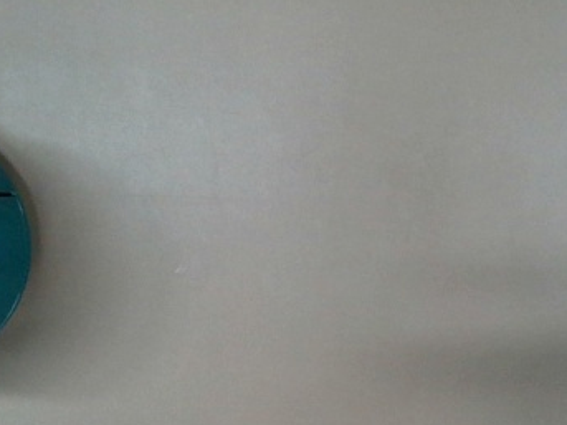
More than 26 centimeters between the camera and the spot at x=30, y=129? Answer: yes
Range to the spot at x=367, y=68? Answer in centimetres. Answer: 59.1 centimeters
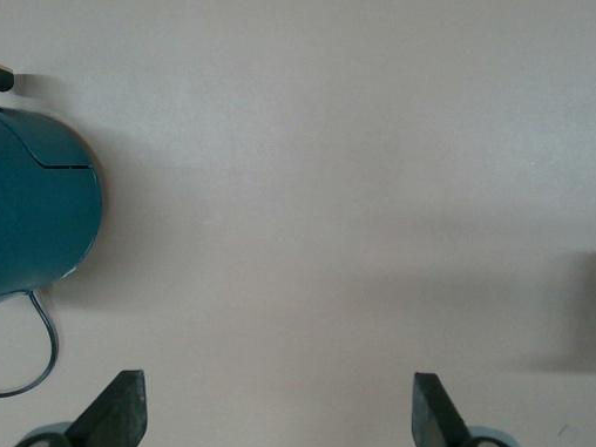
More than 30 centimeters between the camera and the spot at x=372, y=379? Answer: yes
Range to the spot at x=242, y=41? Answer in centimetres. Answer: 57.8 centimeters
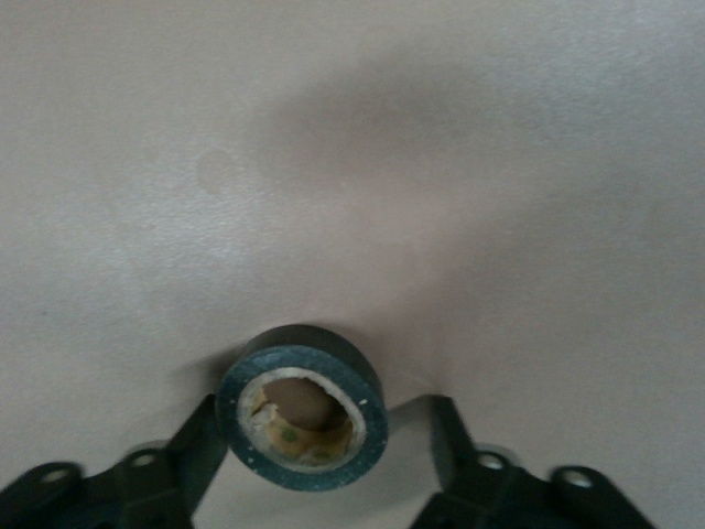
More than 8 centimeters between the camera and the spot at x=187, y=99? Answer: yes
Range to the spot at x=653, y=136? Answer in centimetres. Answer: 12.9 centimeters
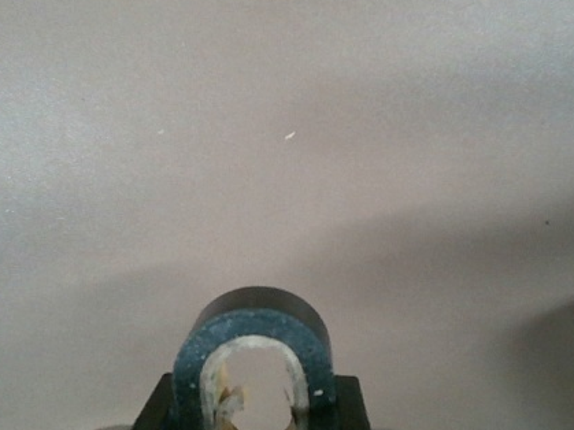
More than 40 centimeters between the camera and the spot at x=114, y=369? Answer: no
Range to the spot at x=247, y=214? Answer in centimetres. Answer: 24.7 centimeters
